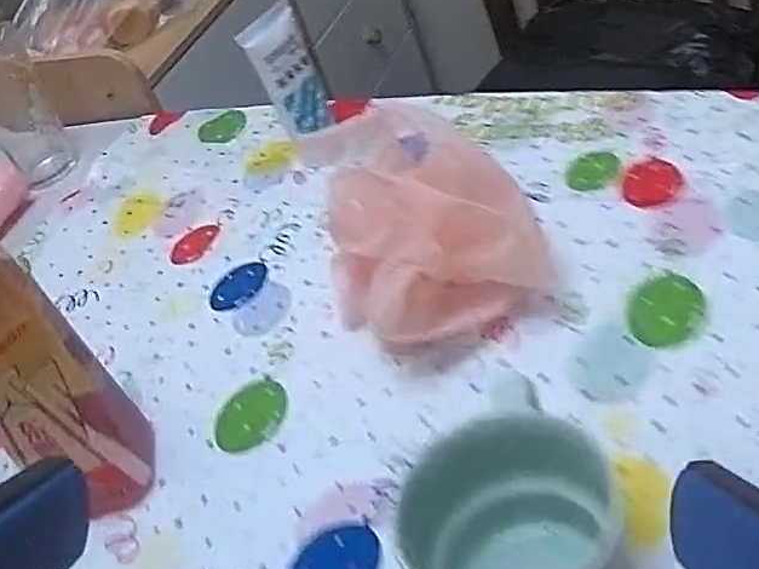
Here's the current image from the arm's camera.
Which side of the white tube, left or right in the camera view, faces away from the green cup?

Left

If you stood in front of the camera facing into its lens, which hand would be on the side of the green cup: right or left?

Left

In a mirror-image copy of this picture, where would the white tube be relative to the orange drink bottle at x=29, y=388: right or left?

Left

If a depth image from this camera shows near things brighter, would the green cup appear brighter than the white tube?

Yes

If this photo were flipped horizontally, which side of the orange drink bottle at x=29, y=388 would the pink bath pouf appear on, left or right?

Left

